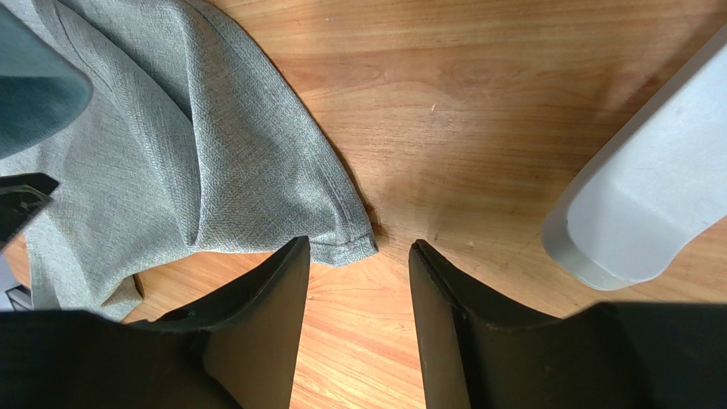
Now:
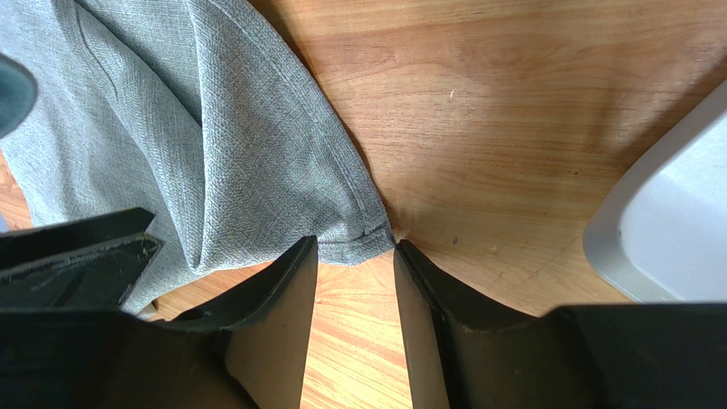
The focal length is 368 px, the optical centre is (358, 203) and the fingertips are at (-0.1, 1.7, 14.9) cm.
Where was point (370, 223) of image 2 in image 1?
[355, 231]
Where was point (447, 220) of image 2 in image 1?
[429, 219]
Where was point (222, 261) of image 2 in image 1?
[215, 246]
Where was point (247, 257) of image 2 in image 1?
[238, 249]
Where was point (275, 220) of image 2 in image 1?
[269, 224]
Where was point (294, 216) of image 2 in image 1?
[287, 222]
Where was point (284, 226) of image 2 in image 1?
[277, 231]
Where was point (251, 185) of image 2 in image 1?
[250, 186]
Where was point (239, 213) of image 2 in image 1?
[236, 207]
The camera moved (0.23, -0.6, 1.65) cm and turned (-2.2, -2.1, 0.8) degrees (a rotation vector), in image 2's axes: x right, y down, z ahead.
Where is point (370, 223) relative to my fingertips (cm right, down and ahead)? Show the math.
Same point in image 1: (355, 231)
Lens distortion: small
Without the rotation = (355, 231) rotated by (2.2, 2.1, -0.8) degrees = (369, 217)
Parallax in y = 217 − 223 = -6 px, too small to triangulate
Estimated depth ≈ 15.0 cm
Right of the camera = (x − centre x) × depth ÷ focal length = (370 − 358) × 15.0 ÷ 368 = 0.5 cm
Down from the camera = (y − centre y) × depth ÷ focal length = (223 − 203) × 15.0 ÷ 368 = 0.8 cm
Offset = (right, down, depth) − fingertips = (0.5, 0.8, 15.0) − (-0.1, 1.7, 14.9) = (0.6, -0.9, 0.1) cm
If I closed now, would that point be between the fingertips? maybe
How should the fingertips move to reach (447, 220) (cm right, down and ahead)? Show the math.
Same point in image 1: (429, 219)
Lens distortion: small
Without the rotation = (429, 219) rotated by (2.2, 2.1, -0.8) degrees = (443, 204)
Parallax in y = 204 − 220 = -16 px
Pixels from centre = 204 − 203 = 1 px
Depth = (focal length × move down − pixels from centre × move ahead) ÷ parallax = (368 × (-0.6) − 1 × 1.65) ÷ (-16) = (-220.8 − 1.65) ÷ (-16) = -222.45 ÷ (-16) = 13.9 cm
Right of the camera = (x − centre x) × depth ÷ focal length = (447 − 358) × 13.9 ÷ 368 = 3.4 cm
Down from the camera = (y − centre y) × depth ÷ focal length = (220 − 203) × 13.9 ÷ 368 = 0.6 cm
Offset = (right, down, depth) − fingertips = (3.4, 0.6, 13.9) − (-0.1, 1.7, 14.9) = (3.5, -1.1, -1.0) cm
If I closed now, would that point be between the fingertips? maybe
